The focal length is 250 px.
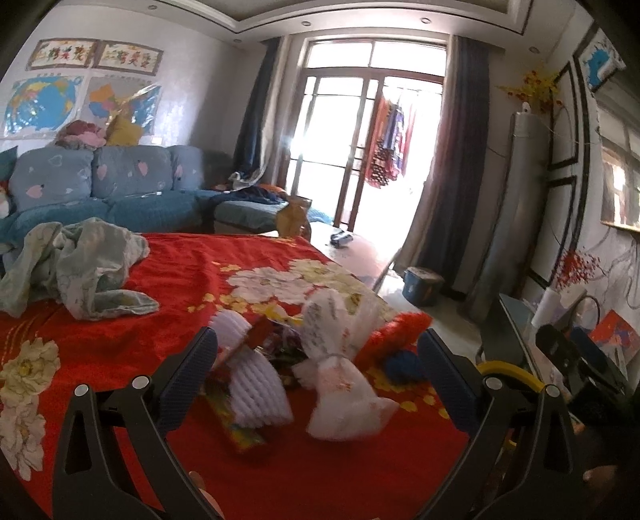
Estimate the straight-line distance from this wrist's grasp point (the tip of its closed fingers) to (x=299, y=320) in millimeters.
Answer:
205

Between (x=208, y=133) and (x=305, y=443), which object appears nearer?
(x=305, y=443)

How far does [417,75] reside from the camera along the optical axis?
6.092ft

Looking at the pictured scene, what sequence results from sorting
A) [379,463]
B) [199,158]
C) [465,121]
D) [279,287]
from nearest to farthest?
1. [379,463]
2. [279,287]
3. [465,121]
4. [199,158]

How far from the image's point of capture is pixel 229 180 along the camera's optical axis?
2513 mm

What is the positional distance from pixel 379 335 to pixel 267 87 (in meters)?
2.984

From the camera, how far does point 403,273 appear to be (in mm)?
2101

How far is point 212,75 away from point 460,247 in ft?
11.686

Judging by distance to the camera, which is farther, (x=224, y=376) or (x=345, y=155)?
(x=345, y=155)

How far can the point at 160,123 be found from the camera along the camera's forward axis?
2.074 m

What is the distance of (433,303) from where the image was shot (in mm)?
1824

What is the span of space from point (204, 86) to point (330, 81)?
5.342 ft

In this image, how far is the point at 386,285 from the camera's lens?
2.066 metres

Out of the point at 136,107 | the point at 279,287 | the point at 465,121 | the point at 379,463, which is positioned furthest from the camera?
the point at 136,107

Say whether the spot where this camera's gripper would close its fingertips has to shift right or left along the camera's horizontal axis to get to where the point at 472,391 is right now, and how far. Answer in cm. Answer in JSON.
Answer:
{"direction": "right", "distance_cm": 4.9}

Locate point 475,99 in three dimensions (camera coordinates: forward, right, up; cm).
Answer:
(145.5, 135.6, 141.7)

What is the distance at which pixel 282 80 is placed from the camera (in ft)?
7.689

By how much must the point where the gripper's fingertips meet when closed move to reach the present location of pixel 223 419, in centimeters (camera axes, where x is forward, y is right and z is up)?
(3.6, -8.1, -9.8)

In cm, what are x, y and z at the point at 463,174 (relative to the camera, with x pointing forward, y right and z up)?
(167.5, 118.6, 72.1)

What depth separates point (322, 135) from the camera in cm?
254.6

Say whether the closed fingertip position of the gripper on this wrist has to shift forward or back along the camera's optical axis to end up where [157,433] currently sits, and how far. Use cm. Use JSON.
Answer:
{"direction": "back", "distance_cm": 9.1}

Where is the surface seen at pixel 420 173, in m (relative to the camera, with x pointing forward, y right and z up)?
(2.499, 1.149, 1.007)

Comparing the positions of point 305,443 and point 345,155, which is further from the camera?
point 345,155

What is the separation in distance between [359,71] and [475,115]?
137.3 cm

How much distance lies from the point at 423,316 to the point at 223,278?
1.163 ft

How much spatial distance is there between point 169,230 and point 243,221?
620 millimetres

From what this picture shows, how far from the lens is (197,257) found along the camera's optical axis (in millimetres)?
500
